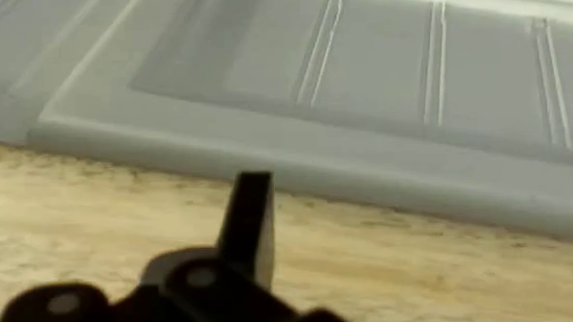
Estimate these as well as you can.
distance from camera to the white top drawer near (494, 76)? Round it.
approx. 35 cm
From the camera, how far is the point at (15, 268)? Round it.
approx. 27 cm
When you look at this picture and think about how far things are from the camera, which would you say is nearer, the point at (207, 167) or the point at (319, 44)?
the point at (207, 167)
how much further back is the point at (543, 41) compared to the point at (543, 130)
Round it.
approx. 6 cm
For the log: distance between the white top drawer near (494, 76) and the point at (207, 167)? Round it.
approx. 15 cm
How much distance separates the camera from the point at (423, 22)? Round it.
approx. 39 cm
